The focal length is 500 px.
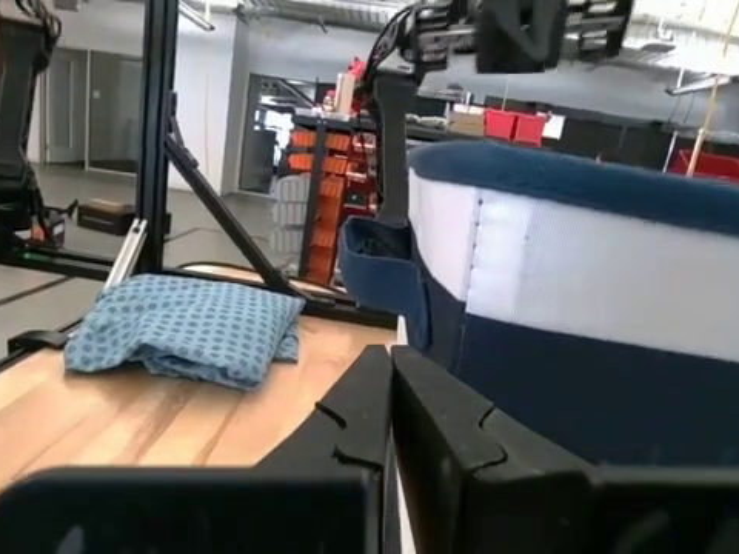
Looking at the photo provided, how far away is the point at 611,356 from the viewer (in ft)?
0.435

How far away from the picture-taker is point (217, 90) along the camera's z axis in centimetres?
456.3

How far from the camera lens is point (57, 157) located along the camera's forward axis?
4.385 metres

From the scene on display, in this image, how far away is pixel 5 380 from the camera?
438mm

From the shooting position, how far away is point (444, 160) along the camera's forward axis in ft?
0.459

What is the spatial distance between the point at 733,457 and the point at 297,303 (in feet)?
1.864

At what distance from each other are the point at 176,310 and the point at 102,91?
4675mm

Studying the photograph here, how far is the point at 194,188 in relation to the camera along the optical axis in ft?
2.323

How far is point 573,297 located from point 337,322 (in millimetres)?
614

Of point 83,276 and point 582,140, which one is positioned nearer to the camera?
point 83,276

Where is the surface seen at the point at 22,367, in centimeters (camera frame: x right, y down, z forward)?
(-34.3, 8.9, 46.6)

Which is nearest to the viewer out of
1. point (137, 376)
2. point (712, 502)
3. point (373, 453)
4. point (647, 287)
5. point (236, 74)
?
point (712, 502)

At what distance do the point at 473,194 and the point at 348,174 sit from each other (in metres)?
2.321

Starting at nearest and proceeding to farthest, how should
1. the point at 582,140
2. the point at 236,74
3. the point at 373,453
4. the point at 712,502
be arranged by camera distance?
the point at 712,502 < the point at 373,453 < the point at 582,140 < the point at 236,74

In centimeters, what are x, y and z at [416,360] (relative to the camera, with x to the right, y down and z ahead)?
(0.9, 1.6, 9.6)

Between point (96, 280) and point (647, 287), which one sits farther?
point (96, 280)

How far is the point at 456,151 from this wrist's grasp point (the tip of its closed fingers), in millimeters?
61

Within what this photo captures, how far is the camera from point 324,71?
4535 millimetres

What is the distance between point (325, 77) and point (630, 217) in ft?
15.763

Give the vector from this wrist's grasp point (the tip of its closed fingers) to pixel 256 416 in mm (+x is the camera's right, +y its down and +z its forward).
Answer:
(-109, 110, 346)

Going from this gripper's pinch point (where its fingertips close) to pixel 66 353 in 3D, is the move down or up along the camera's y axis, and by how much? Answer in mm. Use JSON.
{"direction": "down", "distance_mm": 57}

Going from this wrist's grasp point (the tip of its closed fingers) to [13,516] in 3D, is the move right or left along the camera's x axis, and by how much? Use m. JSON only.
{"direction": "left", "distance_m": 0.029}

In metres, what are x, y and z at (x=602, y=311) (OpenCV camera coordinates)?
(0.058, 0.009, 0.129)

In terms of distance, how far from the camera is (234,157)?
4.695 m

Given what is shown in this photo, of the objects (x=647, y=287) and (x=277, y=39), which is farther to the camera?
(x=277, y=39)

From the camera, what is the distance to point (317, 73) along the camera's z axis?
4.540 m

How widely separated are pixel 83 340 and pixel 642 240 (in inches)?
20.33
